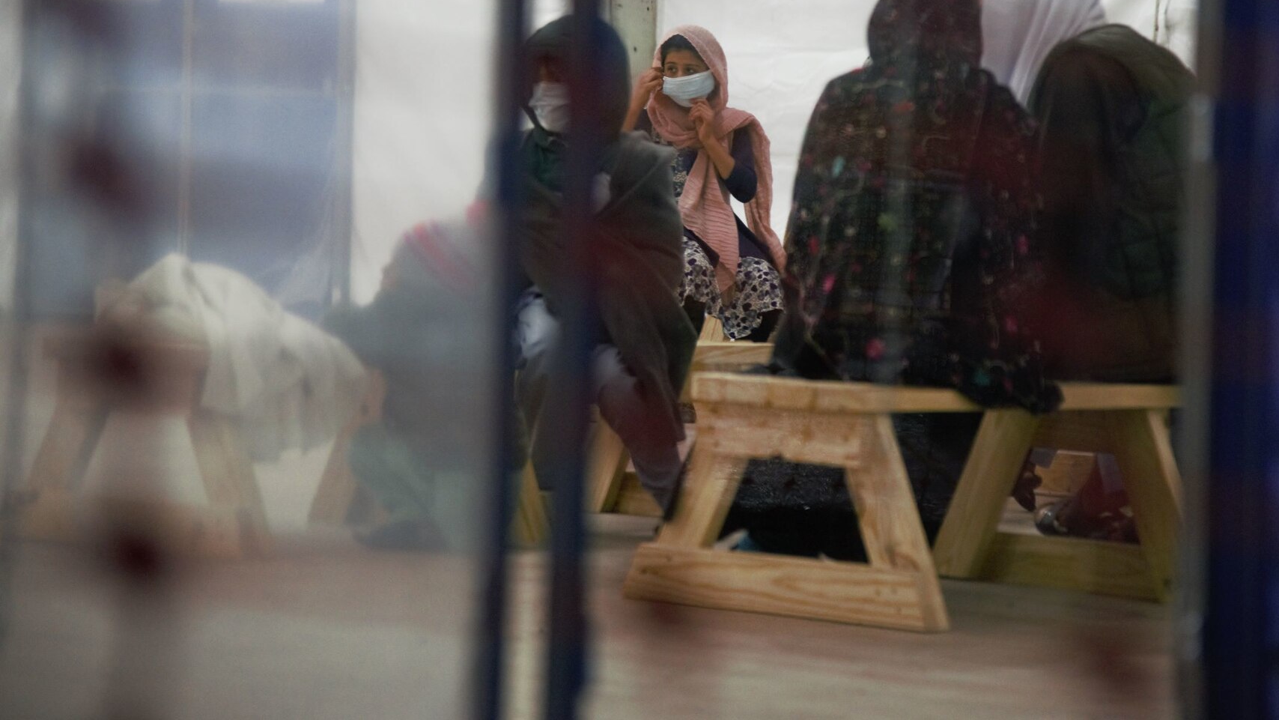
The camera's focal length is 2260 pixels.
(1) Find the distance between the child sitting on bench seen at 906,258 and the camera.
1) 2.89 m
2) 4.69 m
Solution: 2
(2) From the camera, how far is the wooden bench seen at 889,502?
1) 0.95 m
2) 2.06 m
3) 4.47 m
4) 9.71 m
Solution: 3
